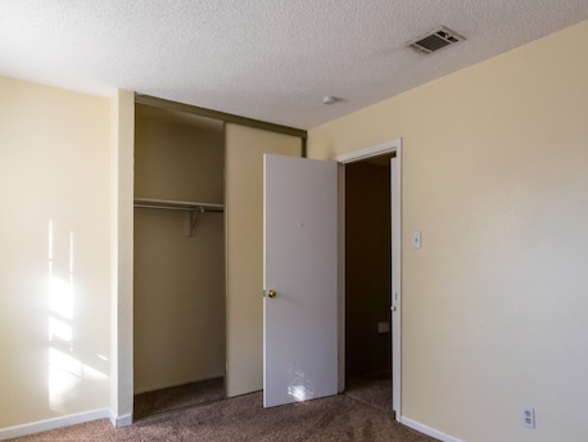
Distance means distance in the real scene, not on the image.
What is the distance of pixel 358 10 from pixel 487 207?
137 cm

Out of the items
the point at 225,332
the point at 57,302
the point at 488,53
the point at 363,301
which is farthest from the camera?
the point at 363,301

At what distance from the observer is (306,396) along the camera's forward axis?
11.1 feet

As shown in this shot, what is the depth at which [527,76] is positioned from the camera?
2347 millimetres

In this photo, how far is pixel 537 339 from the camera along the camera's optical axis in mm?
2185

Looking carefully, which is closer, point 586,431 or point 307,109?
point 586,431

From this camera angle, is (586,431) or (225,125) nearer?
(586,431)

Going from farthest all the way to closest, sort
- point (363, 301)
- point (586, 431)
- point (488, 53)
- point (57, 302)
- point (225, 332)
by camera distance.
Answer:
1. point (363, 301)
2. point (225, 332)
3. point (57, 302)
4. point (488, 53)
5. point (586, 431)

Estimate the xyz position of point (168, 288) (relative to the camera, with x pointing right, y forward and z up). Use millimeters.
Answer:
(-1196, 3855, -654)

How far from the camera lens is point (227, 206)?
11.8 ft

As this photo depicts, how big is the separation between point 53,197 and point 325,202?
2126 millimetres

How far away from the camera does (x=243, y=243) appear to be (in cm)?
365

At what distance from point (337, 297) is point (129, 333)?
69.3 inches

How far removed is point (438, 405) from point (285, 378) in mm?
1244

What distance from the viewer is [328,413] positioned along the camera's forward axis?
3108 mm

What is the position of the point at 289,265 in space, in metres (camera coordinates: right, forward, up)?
(-0.03, 3.41, -0.38)

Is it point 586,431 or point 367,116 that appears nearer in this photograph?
point 586,431

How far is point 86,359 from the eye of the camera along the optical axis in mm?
3031

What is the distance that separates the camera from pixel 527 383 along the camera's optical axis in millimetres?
2205

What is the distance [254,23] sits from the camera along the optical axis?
7.28 ft

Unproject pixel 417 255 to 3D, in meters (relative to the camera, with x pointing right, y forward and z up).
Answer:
(0.91, 2.90, -0.25)

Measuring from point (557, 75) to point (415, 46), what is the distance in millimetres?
783

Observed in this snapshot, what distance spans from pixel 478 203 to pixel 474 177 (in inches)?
6.7
